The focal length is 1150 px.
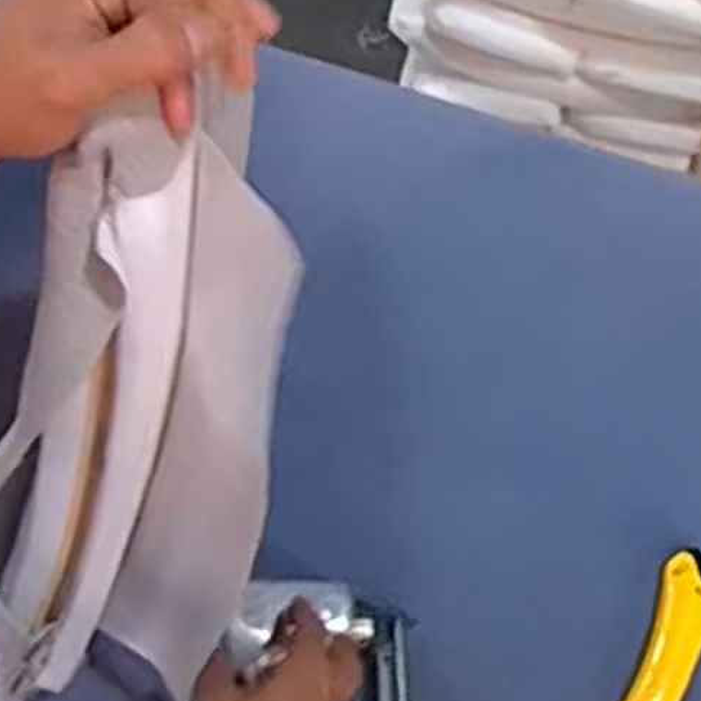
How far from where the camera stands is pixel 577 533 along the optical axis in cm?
85.7

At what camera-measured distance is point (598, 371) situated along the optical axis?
3.049ft

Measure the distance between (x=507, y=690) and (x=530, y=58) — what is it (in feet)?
3.27

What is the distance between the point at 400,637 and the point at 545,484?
179 mm

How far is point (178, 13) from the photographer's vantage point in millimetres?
413

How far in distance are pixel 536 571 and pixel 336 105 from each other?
0.40 m

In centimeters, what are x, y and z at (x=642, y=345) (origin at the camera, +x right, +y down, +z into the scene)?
(23.7, -0.4, 94.1)

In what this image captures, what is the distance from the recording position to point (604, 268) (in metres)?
0.96

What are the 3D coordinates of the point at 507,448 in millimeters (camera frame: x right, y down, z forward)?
(119, 74, 882)

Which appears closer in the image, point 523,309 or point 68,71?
point 68,71

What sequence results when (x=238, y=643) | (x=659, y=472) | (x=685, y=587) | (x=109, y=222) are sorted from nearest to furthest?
(x=109, y=222) → (x=238, y=643) → (x=685, y=587) → (x=659, y=472)

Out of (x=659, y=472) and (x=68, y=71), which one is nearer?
(x=68, y=71)

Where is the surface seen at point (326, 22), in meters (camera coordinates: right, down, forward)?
(-0.045, -0.620, 2.146)

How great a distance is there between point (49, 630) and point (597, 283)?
53.5cm

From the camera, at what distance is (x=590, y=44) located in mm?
1490

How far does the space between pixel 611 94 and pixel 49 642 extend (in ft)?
3.80

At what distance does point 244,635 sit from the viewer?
0.73m

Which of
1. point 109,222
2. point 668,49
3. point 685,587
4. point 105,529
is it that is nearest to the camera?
point 109,222

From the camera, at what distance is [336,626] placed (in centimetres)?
75.1

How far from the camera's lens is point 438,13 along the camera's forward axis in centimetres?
155.4

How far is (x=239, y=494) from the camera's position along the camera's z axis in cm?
57.3

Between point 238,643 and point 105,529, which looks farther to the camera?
point 238,643

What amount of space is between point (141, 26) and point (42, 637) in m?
0.36
